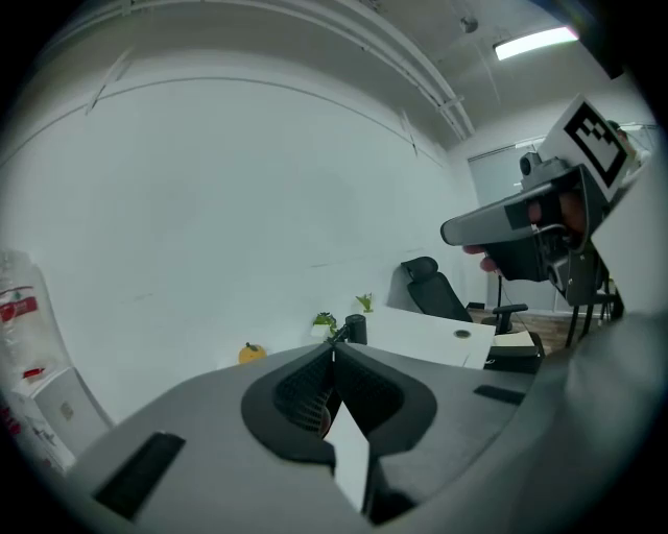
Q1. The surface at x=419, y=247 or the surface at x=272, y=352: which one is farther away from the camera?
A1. surface at x=419, y=247

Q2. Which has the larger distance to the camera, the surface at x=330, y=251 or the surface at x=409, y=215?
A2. surface at x=409, y=215

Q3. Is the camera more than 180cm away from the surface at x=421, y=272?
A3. No

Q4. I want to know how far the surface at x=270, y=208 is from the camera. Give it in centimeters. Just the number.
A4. 61.0

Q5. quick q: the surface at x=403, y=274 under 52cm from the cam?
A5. No

